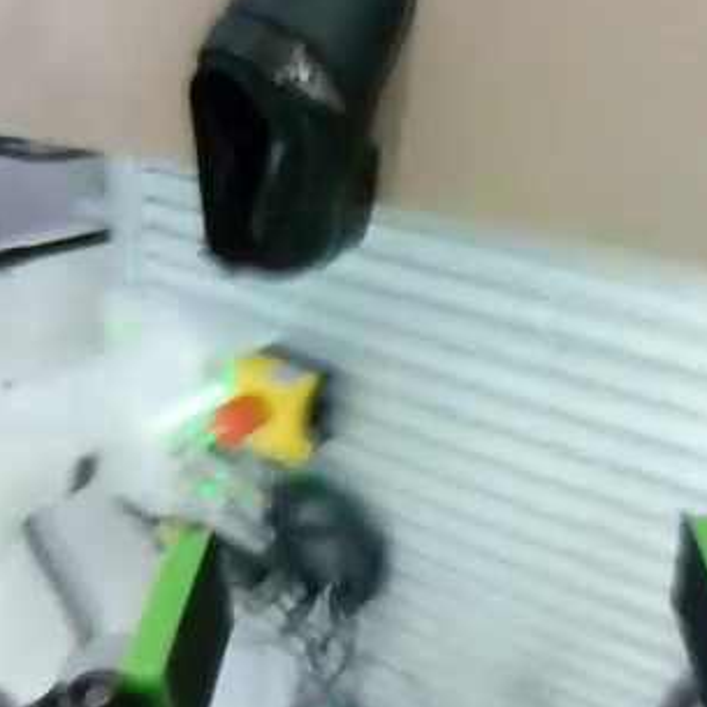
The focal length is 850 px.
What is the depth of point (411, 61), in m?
0.461
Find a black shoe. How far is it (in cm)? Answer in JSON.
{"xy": [302, 52], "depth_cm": 41.0}
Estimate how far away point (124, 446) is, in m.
0.735
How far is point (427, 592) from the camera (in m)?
0.761
